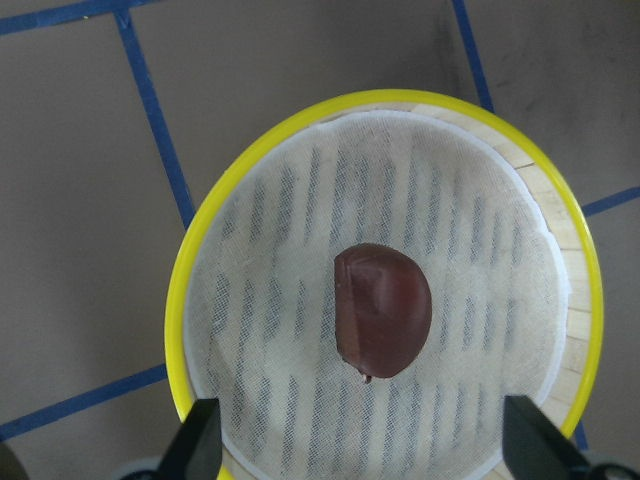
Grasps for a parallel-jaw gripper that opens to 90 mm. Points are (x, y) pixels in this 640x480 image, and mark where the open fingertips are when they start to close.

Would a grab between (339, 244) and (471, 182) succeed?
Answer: No

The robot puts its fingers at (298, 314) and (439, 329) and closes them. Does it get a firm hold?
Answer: Yes

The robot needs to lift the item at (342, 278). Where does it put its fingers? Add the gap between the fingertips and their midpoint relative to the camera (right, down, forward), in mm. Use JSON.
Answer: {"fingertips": [[309, 308], [434, 302]], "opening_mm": 68, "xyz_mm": [26, 34, 242]}

